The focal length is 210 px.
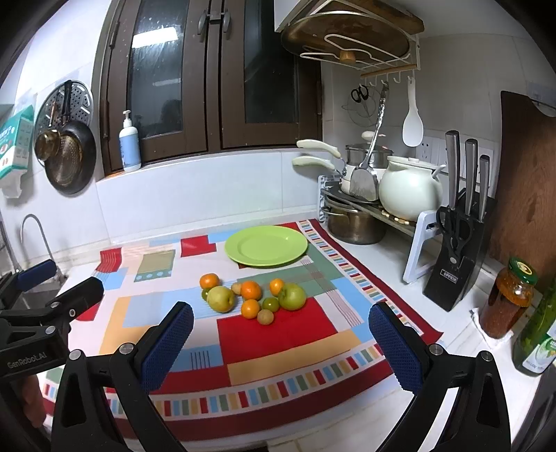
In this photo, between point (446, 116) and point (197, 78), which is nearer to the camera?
point (446, 116)

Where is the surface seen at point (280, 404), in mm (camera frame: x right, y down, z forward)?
(-1, 209, 211)

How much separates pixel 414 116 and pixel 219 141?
560 millimetres

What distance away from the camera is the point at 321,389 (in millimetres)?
230

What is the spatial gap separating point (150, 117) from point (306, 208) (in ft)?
2.00

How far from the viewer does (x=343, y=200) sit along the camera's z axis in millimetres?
563

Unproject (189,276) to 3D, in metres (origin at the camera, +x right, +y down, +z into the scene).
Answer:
(-0.213, 0.089, 0.463)

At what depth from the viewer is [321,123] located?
0.68 metres

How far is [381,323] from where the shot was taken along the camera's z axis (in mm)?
92

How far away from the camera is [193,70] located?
46.6 centimetres

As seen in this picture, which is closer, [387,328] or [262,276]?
[387,328]

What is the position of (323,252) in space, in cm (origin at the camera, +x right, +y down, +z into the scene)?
(11.1, 3.6, 55.4)

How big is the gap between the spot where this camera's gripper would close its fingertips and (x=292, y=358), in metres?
0.20

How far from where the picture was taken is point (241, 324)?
342mm

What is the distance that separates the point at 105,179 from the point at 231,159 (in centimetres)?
39.7

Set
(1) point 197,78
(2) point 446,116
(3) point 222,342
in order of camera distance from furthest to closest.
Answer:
(1) point 197,78 → (2) point 446,116 → (3) point 222,342

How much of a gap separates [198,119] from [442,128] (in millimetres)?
704

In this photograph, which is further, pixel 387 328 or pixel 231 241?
pixel 231 241

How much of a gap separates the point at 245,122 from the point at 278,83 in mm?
185

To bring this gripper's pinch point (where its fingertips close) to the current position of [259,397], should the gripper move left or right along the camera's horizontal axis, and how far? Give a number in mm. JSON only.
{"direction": "left", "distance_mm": 29}

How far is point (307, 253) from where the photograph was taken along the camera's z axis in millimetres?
552

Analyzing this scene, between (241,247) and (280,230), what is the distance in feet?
0.44

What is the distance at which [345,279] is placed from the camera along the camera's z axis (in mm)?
448

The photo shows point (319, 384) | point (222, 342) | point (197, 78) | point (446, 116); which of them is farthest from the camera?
point (197, 78)

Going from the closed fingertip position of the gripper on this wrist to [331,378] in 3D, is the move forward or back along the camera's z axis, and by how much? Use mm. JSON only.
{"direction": "forward", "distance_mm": 115}

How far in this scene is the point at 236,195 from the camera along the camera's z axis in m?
0.63

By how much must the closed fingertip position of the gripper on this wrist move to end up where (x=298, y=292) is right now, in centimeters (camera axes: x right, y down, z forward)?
(2.9, 5.6, 22.7)
